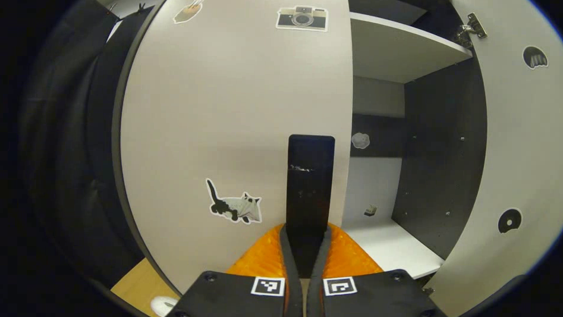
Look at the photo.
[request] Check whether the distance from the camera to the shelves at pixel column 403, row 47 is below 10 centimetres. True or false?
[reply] False.
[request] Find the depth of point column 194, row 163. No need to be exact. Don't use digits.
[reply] Seventeen centimetres.
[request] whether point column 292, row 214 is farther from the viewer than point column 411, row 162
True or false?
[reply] False.
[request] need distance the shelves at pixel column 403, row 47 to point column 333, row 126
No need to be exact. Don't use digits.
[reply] Twenty centimetres.
